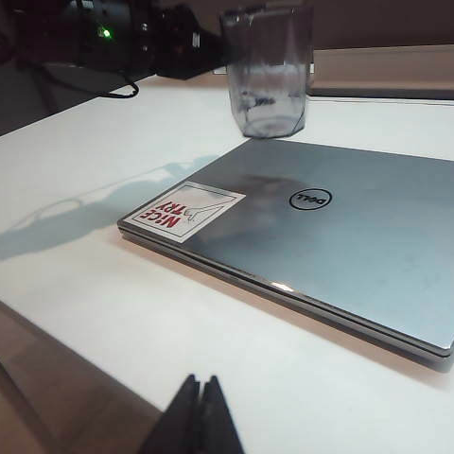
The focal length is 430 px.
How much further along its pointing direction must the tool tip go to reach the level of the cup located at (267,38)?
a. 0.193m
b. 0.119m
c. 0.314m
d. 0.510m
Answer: c. 0.314m
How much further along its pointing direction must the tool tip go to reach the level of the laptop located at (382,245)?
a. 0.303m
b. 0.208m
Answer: b. 0.208m
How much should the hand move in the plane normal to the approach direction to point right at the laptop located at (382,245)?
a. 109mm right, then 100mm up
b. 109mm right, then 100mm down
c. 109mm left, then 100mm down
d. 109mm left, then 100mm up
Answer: b. 109mm right, then 100mm down
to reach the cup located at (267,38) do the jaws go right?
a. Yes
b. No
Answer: a. Yes
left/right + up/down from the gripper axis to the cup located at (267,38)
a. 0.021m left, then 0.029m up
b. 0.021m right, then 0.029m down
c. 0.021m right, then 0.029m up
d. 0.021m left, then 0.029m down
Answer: c. 0.021m right, then 0.029m up
